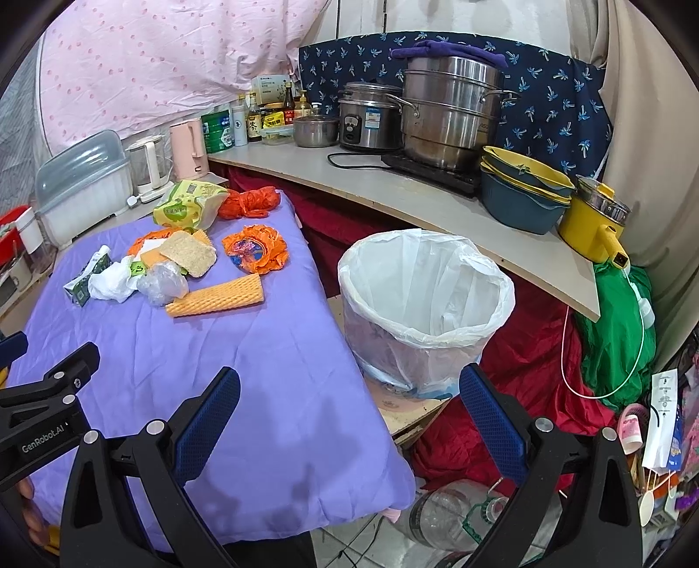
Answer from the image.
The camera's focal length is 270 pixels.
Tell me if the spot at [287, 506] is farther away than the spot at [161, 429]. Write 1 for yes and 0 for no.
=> 1
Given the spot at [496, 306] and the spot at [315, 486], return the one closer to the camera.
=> The spot at [315, 486]
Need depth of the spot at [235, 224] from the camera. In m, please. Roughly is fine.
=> About 0.51 m
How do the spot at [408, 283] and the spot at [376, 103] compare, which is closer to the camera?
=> The spot at [408, 283]
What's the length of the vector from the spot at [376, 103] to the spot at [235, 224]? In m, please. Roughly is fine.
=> About 0.62 m
